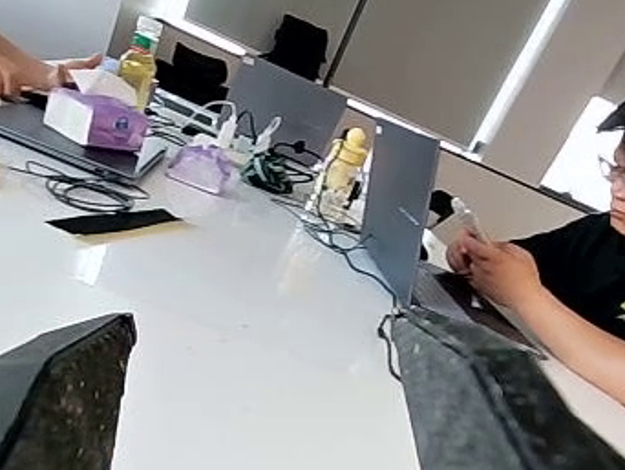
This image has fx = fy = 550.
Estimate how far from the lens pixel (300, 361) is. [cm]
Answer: Pixel (300, 361) sits about 50.1 centimeters away.
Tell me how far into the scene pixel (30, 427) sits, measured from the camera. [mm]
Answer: Close to 58 millimeters.
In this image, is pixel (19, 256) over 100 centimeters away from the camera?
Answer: no
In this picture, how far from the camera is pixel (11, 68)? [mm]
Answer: It's about 856 millimeters away.
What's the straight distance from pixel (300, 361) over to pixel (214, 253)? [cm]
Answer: Roughly 22.6 centimeters.
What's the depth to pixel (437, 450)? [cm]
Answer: Maybe 8.0 centimeters.
